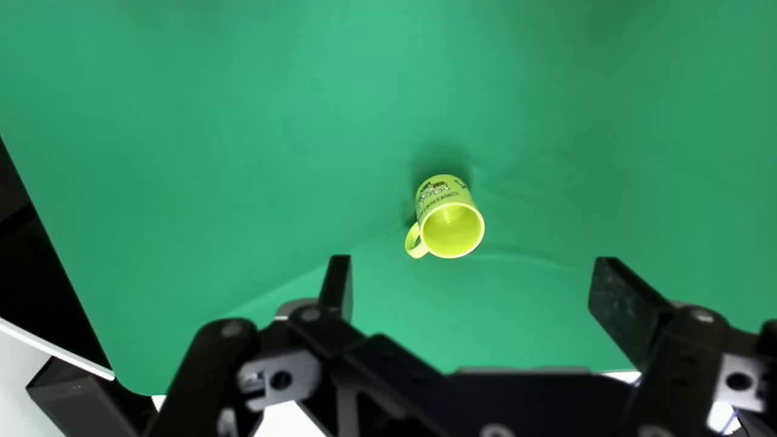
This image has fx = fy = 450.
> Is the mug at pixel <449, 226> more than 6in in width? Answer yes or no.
no
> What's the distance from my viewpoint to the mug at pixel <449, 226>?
around 66.0cm
